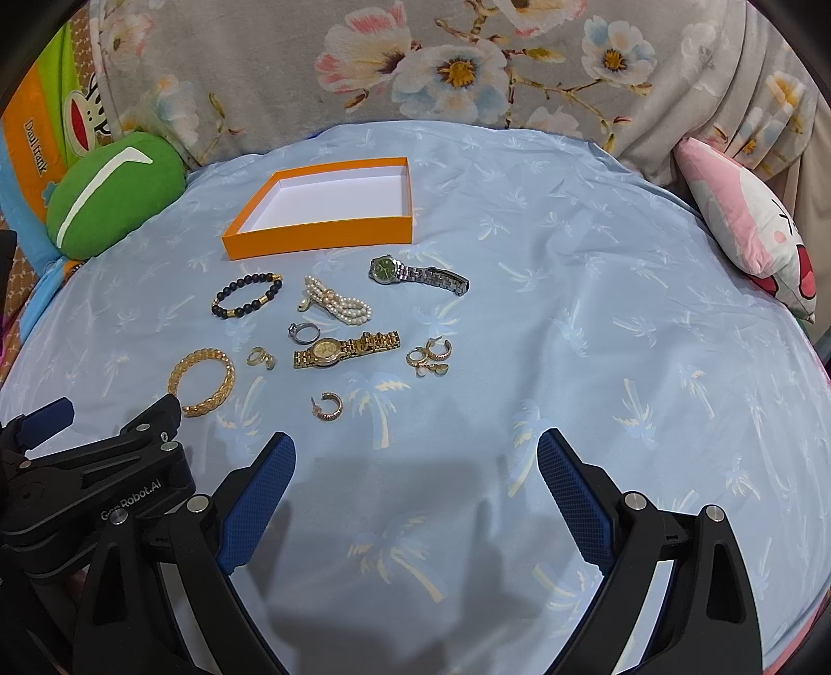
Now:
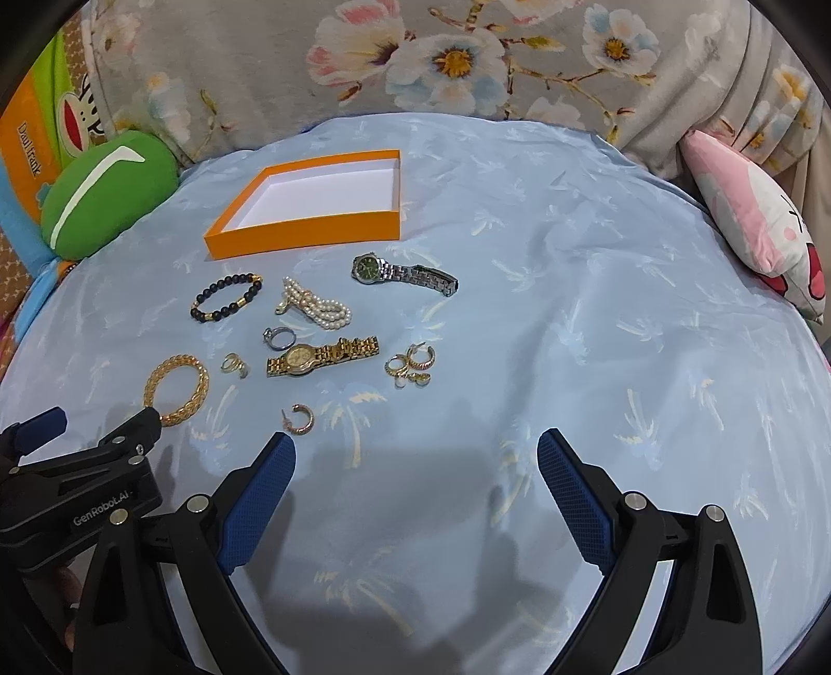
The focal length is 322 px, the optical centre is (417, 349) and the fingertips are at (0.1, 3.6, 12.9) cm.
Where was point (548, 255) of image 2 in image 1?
[549, 259]
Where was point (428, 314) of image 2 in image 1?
[442, 311]
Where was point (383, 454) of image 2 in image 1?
[407, 436]
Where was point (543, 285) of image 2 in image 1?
[545, 286]
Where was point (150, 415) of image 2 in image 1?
[171, 402]
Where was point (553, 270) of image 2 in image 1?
[554, 273]
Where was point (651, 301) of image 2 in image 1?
[644, 302]
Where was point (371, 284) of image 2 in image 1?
[388, 284]
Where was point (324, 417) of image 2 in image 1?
[352, 403]
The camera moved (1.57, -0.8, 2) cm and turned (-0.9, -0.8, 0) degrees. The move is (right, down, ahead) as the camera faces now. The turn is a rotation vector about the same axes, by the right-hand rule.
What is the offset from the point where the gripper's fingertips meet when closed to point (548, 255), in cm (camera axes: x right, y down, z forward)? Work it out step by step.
Same point in image 1: (549, 259)
Lens distortion: small
With the camera's turn undone = (549, 259) rotated by (0.9, 0.8, 0) degrees = (555, 253)
Disparity in x = 555 − 548 = 7 px, too small to triangulate
Depth by eye ≈ 27.4 cm
Right of the camera ≈ 12.2 cm
Down from the camera ≈ -8.7 cm
Offset = (right, down, depth) − fingertips = (12.2, -8.7, 27.4) − (0.1, 3.6, 12.9) = (12.1, -12.3, 14.5) cm
Is that point where the fingertips would close? no
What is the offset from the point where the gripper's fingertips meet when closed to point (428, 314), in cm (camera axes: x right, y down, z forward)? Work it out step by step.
Same point in image 1: (442, 311)
Lens distortion: small
With the camera's turn undone = (442, 311) rotated by (0.9, 0.8, 0) degrees = (447, 306)
Disparity in x = 447 − 428 = 19 px
Pixels from centre = 447 − 417 = 30 px
Depth = (focal length × move right − pixels from centre × move ahead) / disparity = (322 × 1.57 − 30 × 2) / 19 = (505.54 − 60) / 19 = 445.54 / 19 = 23.4 cm
Right of the camera = (x − centre x) × depth / focal length = (428 − 417) × 23.4 / 322 = 0.8 cm
Down from the camera = (y − centre y) × depth / focal length = (314 − 349) × 23.4 / 322 = -2.5 cm
Offset = (right, down, depth) − fingertips = (0.8, -2.5, 23.4) − (0.1, 3.6, 12.9) = (0.7, -6.1, 10.5) cm
Is that point where the fingertips would close? no
